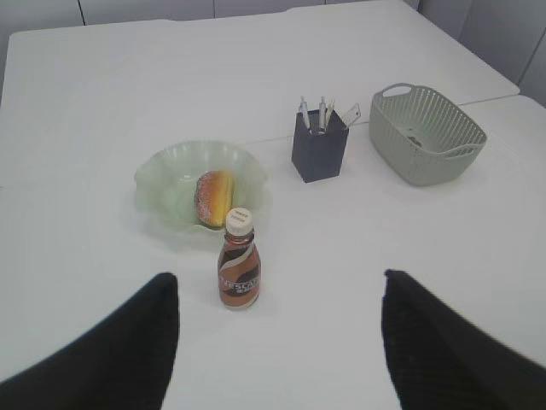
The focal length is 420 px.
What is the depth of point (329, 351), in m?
0.548
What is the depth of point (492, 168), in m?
0.834
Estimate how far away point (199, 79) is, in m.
1.020
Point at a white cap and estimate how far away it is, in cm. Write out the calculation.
Position in the image: (240, 217)
Edge pixels: (239, 207), (239, 236)
Size in the image = 236 − 207 = 29 px
Real size ≈ 3.4 cm
Distance from the camera = focal length × real size / size in the image = 420 × 3.4 / 29 = 49.2 cm
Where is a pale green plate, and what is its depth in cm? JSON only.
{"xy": [165, 179], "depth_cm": 72.9}
